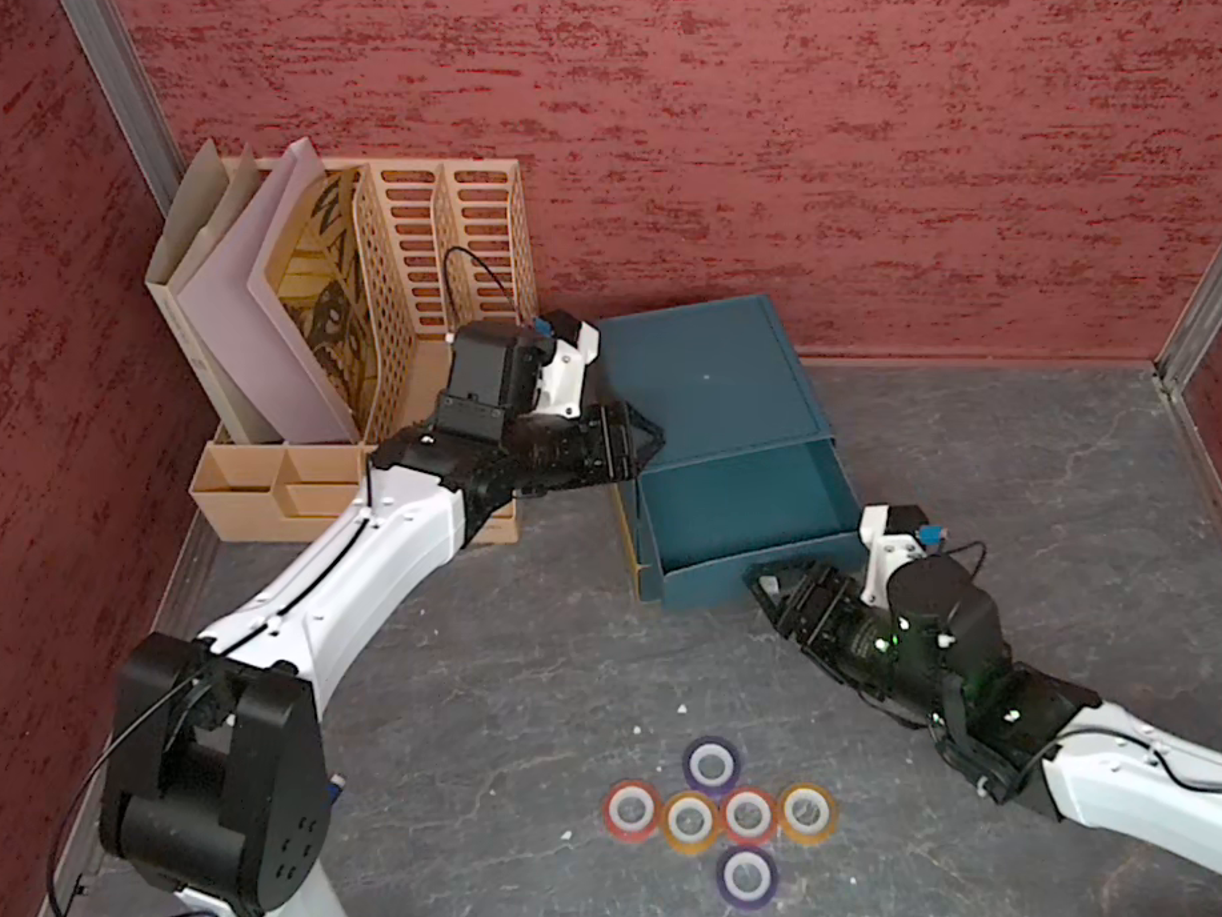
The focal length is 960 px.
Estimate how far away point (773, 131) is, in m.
1.020
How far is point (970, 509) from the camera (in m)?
1.099
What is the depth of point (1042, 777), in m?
0.595
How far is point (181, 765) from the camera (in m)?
0.491
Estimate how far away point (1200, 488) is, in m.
1.143
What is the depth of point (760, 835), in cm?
86.1
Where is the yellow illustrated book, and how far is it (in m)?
(320, 276), 1.006 m
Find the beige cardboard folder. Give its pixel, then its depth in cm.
(211, 192), 97.8 cm
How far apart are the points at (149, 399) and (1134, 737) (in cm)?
97.2
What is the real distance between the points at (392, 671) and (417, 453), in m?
0.407
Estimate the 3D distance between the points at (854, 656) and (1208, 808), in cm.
25.7
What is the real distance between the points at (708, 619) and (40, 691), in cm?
61.7
